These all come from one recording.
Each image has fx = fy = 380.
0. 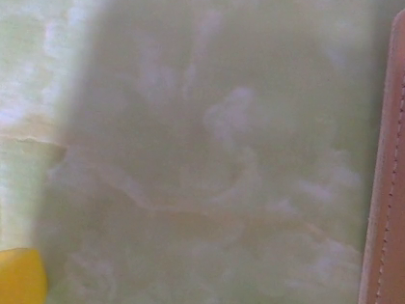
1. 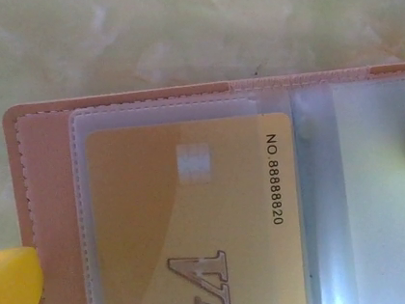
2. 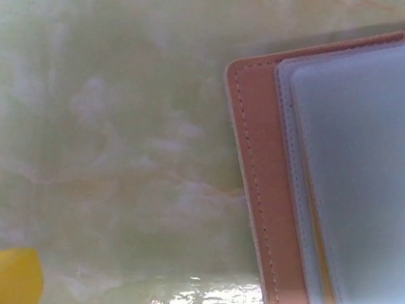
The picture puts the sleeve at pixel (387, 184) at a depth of 11.8 cm.
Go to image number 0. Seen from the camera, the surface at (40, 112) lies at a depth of 9.4 cm.
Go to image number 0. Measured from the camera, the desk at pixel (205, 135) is 9.4 cm away.
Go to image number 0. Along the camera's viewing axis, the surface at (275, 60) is 9.2 cm out.
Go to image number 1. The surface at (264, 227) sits 10.4 cm from the camera.
